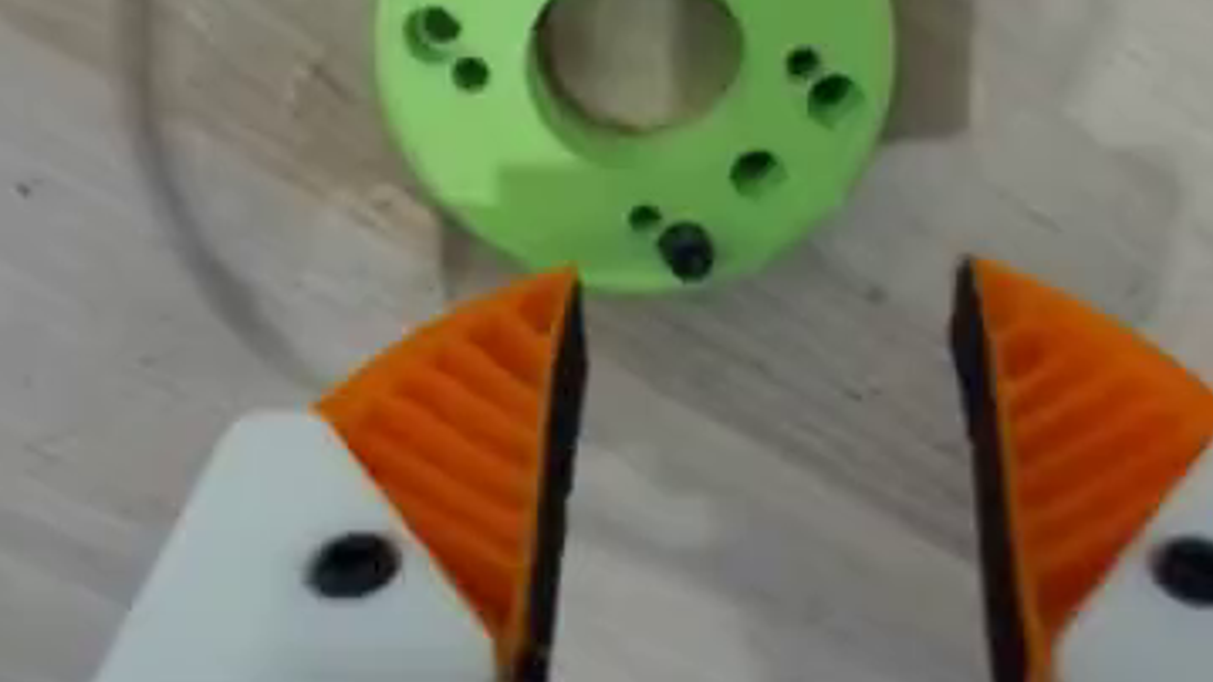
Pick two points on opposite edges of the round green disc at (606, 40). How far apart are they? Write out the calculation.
Physical size ≈ 8.7 cm
Edge pixels: (380, 40), (893, 40)
Size in pixels = 893 − 380 = 513 px
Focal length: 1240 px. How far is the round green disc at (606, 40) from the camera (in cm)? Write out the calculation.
Depth = focal length × physical size / size in pixels = 1240 × 8.7 / 513 = 21.0 cm
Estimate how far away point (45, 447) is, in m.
0.26
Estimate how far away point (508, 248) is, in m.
0.22
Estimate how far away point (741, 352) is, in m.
0.26
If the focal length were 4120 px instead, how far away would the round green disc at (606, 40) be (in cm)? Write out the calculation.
Depth = focal length × physical size / size in pixels = 4120 × 8.7 / 513 = 69.9 cm
